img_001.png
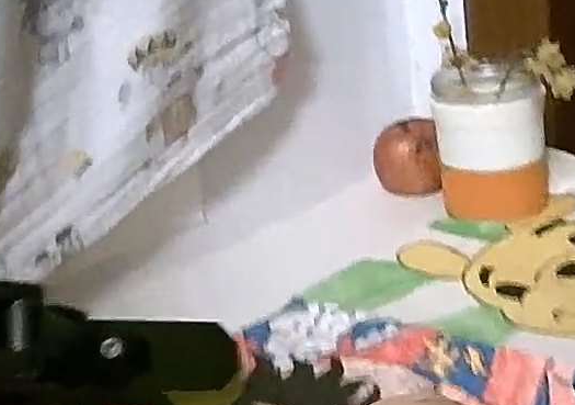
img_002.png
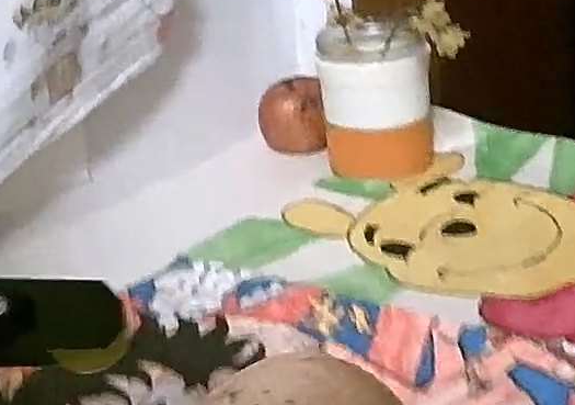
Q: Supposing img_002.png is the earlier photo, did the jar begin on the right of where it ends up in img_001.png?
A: no
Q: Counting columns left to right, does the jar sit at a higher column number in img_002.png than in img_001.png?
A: no
